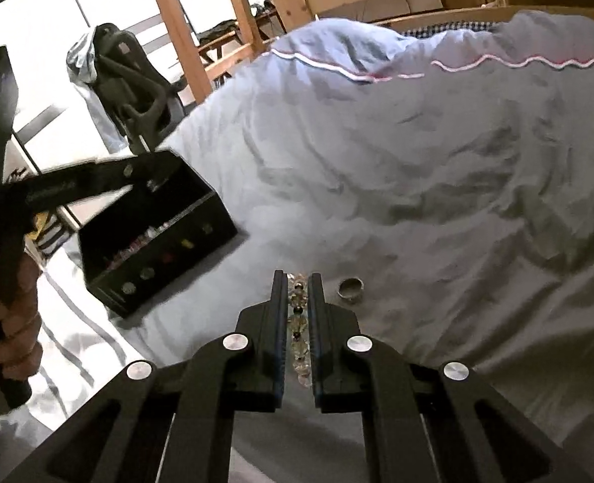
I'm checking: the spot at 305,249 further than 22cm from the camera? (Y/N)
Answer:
Y
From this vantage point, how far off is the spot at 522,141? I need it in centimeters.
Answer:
21.6cm
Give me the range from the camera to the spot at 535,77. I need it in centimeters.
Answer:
26.0cm
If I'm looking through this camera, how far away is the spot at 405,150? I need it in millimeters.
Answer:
291mm
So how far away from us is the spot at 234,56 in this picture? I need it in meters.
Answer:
0.747m
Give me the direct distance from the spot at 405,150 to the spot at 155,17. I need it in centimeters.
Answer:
266.3cm
